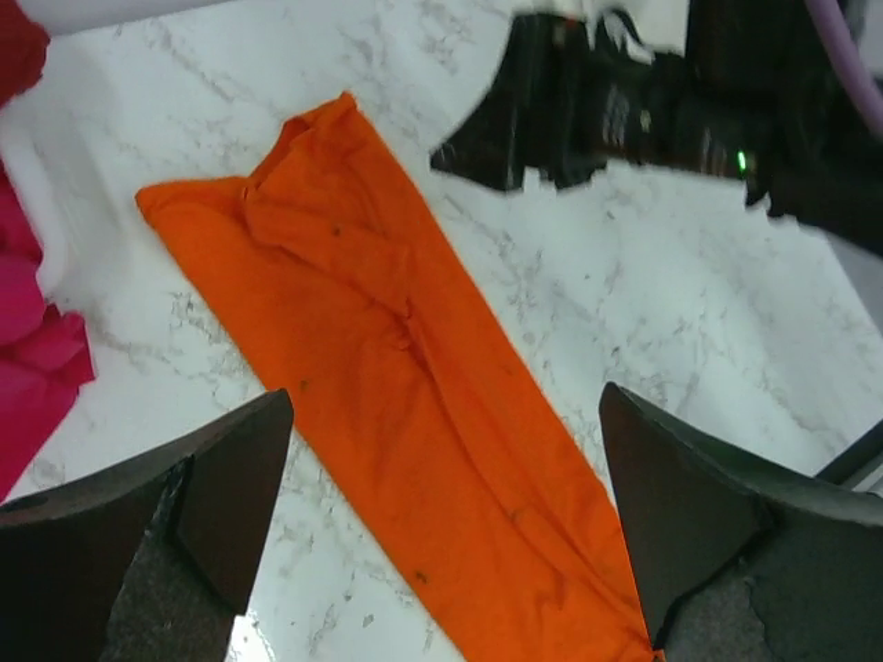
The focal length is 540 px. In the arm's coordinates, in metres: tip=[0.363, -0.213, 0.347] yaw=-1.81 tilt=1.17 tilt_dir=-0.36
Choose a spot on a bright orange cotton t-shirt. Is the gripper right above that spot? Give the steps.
Bright orange cotton t-shirt: at (318, 255)
Going straight down, the gripper lands at: (344, 457)
Offset right in the picture ≈ -0.033 m
Offset up in the picture ≈ 0.169 m
Picture right, in the arm's axes = (cos(yaw), sin(yaw)) = (cos(-1.81), sin(-1.81)) = (-0.237, -0.972)
Picture up, in the arm's axes = (-sin(yaw), cos(yaw)) = (0.972, -0.237)
Move = offset right · picture right + offset up · picture up = -0.033 · (-0.237, -0.972) + 0.169 · (0.972, -0.237) = (0.172, -0.008) m
Target = tip + move = (0.363, -0.213) + (0.172, -0.008) = (0.535, -0.221) m
Length of the move = √(0.172² + (-0.008)²) = 0.172 m
Lined up (within 0.02 m)? 0.172 ≥ 0.02, so no
